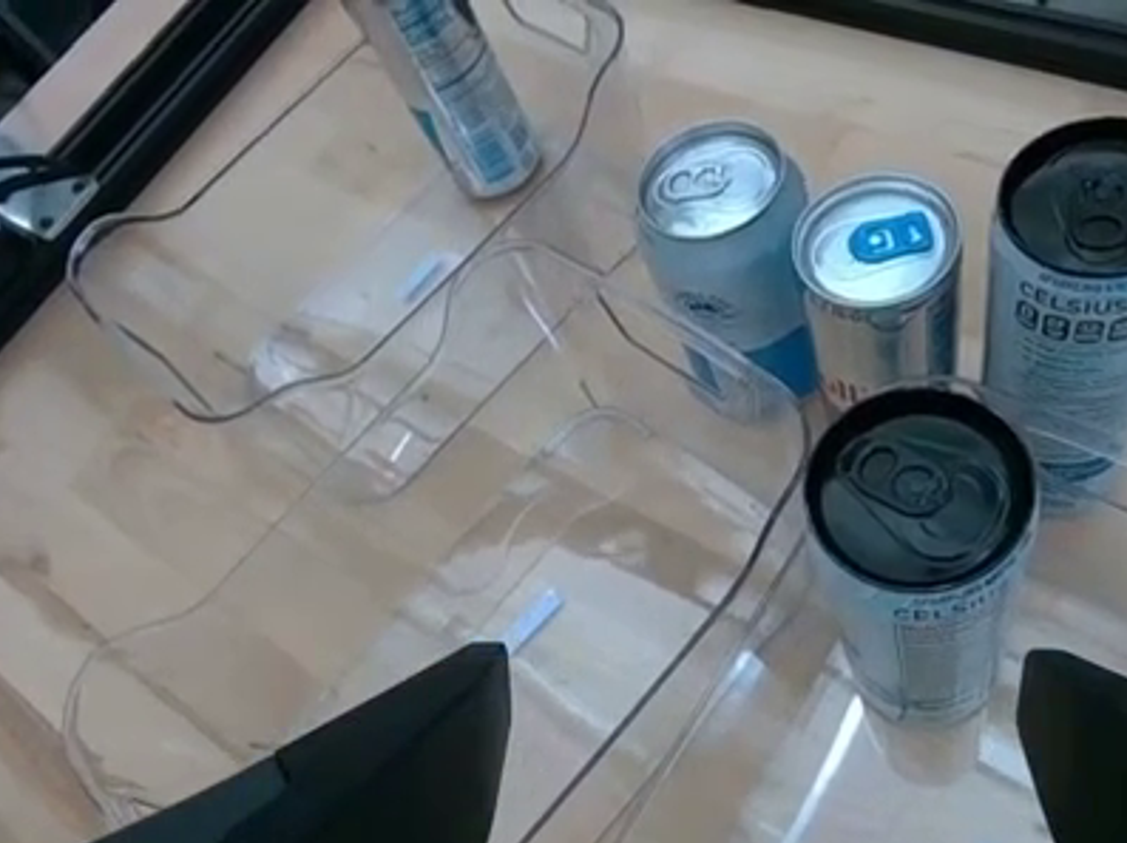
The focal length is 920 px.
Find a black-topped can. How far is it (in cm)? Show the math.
Location: (921, 481)
Opposite edges: (816, 554), (1026, 554)
Span in pixels = 1026 − 816 = 210 px
True span ≈ 4.8 cm
Depth = focal length × true span / span in pixels = 920 × 4.8 / 210 = 21.0 cm
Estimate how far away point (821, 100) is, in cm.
49.1
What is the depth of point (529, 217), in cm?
51.2
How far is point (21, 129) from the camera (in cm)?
68.9
